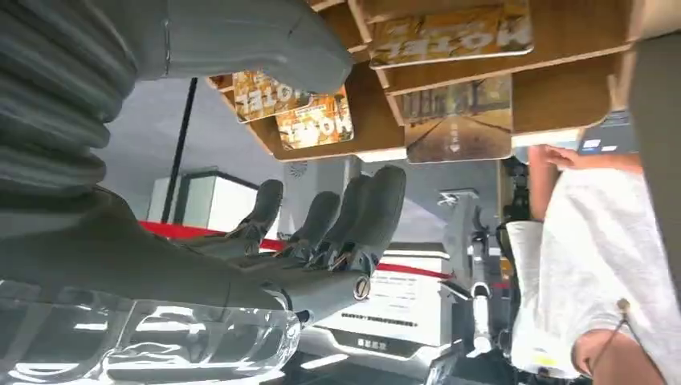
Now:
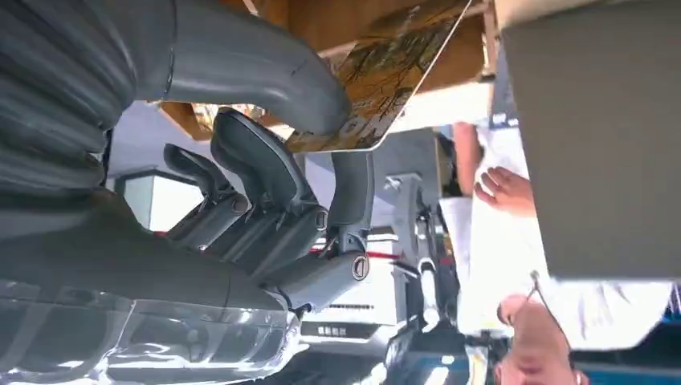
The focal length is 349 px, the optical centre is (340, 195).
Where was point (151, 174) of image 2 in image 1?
[213, 174]
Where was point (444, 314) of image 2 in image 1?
[496, 344]
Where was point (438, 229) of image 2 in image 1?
[494, 252]
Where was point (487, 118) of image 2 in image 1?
[577, 141]
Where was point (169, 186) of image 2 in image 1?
[230, 188]
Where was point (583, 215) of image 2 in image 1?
out of view
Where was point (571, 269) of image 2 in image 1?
out of view
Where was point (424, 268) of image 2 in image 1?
[478, 292]
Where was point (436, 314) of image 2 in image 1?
[487, 341]
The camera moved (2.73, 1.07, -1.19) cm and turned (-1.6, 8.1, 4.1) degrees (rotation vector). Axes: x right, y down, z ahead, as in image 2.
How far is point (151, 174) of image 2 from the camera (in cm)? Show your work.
Same point in image 1: (213, 174)
Lens distortion: small
Without the rotation = (213, 174) rotated by (1.6, -8.1, -4.1) degrees = (152, 174)
Disparity in x = 152 − 151 = 1 px, too small to triangulate
Depth by eye ≈ 308.6 cm
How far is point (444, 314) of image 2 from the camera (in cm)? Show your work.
Same point in image 1: (496, 344)
Lens distortion: small
Without the rotation = (496, 344) rotated by (1.6, -8.1, -4.1) degrees = (448, 316)
Disparity in x = 448 − 444 = 4 px, too small to triangulate
Depth by eye ≈ 209.6 cm
